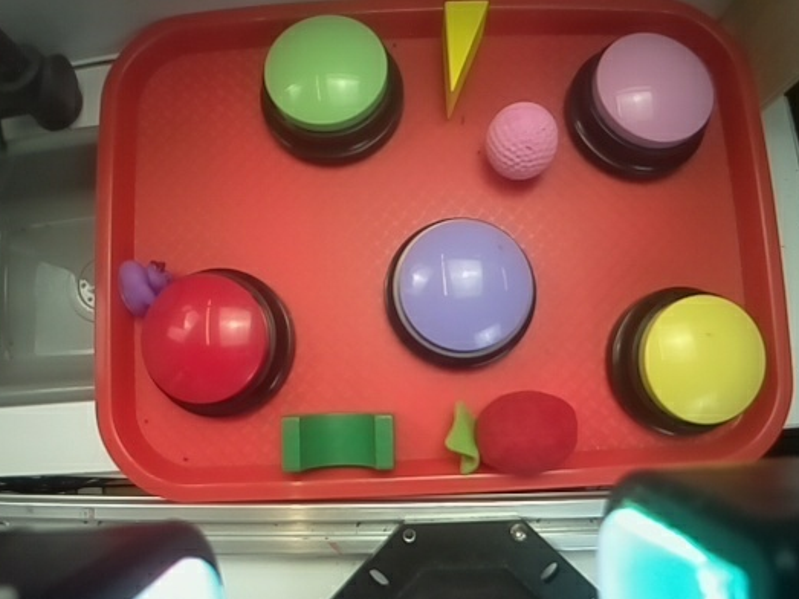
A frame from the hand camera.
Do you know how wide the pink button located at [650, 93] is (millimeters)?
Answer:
71 mm
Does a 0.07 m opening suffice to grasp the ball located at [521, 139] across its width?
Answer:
yes
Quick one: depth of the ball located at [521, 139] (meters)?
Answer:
0.274 m
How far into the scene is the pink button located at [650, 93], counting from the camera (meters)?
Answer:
0.276 m
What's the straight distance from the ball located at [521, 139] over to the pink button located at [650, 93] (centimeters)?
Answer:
8.1 cm
